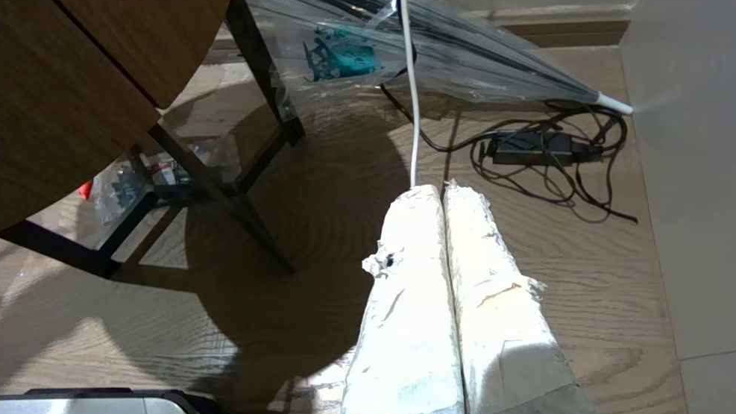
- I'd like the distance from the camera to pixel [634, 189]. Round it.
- 66 cm
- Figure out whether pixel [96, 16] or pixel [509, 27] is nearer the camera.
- Pixel [96, 16]
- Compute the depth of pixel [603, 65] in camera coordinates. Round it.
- 75 cm
